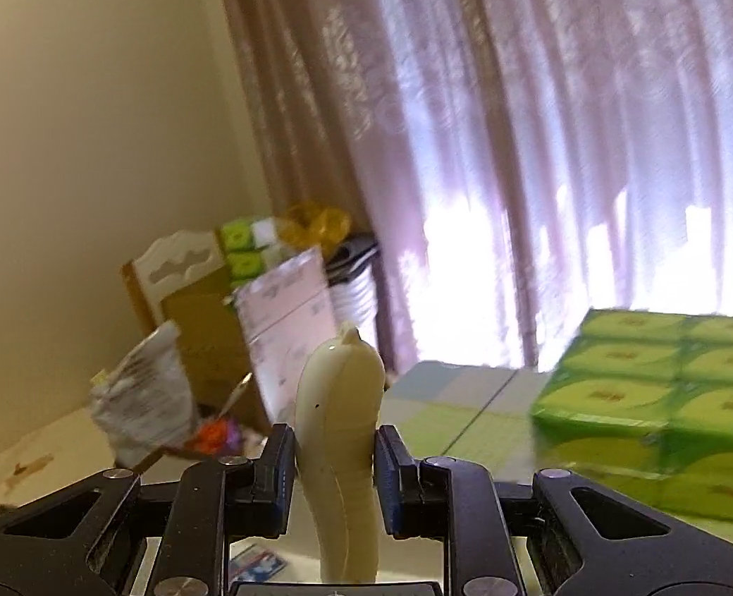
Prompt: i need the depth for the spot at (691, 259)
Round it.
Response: 127 cm

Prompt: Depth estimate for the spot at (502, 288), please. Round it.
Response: 159 cm

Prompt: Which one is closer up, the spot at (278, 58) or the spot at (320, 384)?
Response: the spot at (320, 384)

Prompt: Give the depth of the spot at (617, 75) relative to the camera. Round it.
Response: 121 cm

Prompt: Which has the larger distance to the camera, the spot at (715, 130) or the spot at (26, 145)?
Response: the spot at (26, 145)

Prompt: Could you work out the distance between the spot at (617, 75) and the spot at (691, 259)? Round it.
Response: 54 cm

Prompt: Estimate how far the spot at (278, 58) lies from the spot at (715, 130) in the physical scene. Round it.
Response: 149 cm

